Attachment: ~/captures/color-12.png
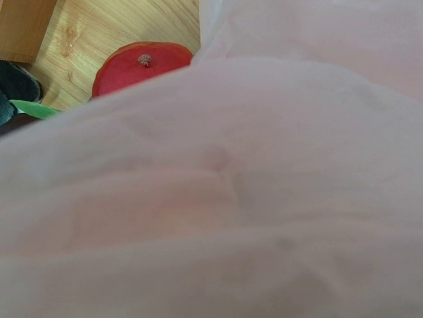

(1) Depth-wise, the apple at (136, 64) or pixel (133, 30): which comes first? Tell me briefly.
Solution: Closer: the apple at (136, 64)
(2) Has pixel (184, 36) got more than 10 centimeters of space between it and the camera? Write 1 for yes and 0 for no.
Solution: 1
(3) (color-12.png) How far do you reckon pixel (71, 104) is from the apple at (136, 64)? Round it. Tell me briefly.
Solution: roughly 14 centimeters
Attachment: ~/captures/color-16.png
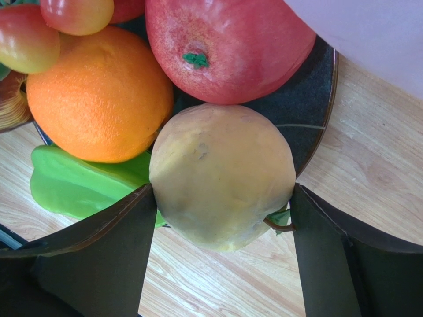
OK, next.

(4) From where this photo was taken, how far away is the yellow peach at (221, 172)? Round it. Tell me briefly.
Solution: Depth: 12 centimeters.
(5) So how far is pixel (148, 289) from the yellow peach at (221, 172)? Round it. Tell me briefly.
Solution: Somewhere around 22 centimeters.
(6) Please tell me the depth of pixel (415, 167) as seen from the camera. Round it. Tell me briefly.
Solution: It's 18 centimeters away.
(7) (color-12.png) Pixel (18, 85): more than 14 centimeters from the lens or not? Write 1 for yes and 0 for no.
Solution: 1
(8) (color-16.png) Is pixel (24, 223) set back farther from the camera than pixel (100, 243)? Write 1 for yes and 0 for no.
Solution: 1
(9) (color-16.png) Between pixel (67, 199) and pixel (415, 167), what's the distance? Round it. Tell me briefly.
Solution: Around 22 centimeters, point to point.
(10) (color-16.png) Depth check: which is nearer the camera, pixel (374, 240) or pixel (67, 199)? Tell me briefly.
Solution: I'd say pixel (374, 240).
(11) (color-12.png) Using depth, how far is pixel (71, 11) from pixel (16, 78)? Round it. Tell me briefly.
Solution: approx 7 centimeters
